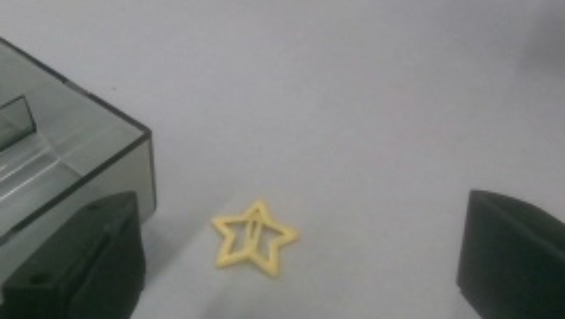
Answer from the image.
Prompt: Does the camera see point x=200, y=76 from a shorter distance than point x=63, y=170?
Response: No

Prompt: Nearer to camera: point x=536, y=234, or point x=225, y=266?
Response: Point x=536, y=234

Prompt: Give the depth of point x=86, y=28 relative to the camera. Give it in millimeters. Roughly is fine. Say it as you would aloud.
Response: Two hundred thirty-one millimetres

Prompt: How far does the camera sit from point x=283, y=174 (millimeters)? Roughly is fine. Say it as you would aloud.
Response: One hundred eighty-one millimetres

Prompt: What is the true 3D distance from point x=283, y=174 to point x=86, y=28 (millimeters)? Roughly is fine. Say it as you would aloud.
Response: One hundred thirty-one millimetres

